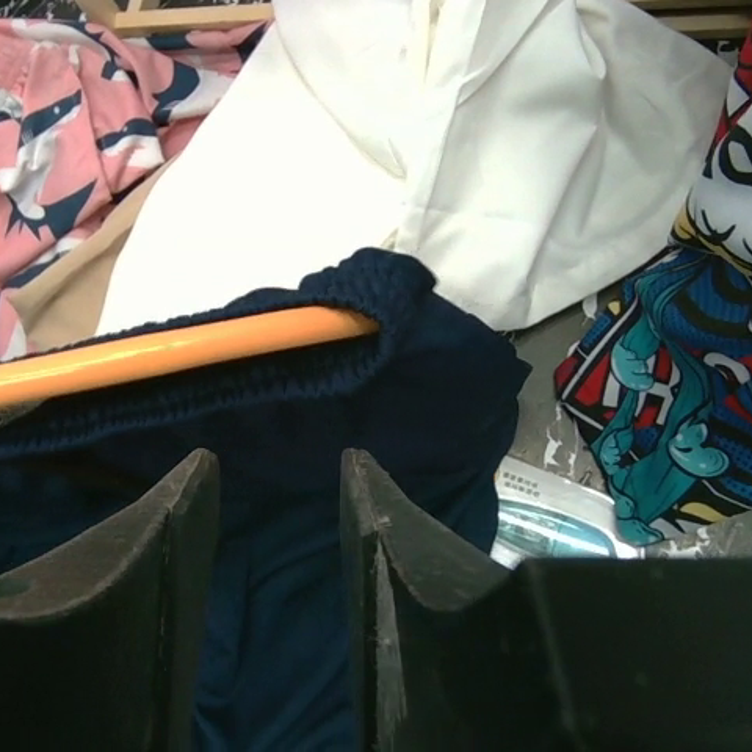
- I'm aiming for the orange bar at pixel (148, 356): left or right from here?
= left
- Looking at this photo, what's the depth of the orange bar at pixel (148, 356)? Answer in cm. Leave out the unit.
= 19.1
